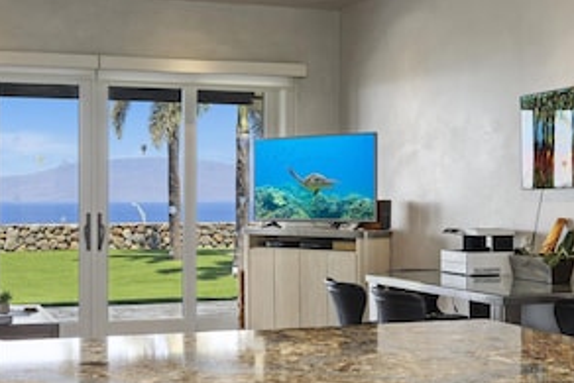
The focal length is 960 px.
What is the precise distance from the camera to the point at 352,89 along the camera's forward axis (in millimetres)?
7765

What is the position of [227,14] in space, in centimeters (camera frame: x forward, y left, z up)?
(762, 48, 141)

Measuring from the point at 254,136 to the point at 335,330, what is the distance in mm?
5477

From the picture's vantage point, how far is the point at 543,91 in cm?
552

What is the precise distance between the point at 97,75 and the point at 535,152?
3.44m

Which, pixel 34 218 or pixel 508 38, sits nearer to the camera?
pixel 508 38

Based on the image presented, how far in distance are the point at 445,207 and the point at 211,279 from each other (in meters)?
2.20

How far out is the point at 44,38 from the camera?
7.07 meters

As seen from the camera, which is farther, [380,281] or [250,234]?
[250,234]

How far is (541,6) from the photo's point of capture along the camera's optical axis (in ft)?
18.2

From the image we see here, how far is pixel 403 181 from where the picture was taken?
698 cm

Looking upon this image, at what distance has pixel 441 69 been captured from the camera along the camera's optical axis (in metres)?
6.51

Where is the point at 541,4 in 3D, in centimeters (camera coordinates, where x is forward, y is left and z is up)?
(554, -143, 105)

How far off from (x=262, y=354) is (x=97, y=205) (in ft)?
17.7

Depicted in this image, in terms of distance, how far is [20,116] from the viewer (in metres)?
7.19

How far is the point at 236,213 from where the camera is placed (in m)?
7.85

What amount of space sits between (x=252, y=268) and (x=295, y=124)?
1.33 meters

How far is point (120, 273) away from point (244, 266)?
98cm

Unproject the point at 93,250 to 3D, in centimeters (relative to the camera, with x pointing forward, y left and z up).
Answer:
(733, 150, -46)

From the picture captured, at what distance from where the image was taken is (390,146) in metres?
7.18
